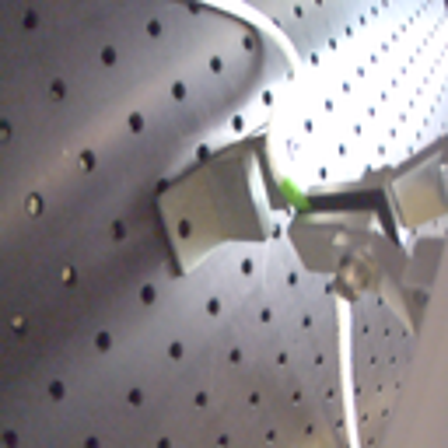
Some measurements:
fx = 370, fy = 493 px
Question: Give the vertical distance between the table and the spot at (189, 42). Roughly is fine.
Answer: about 0 centimeters

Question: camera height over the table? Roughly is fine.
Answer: about 14 centimeters

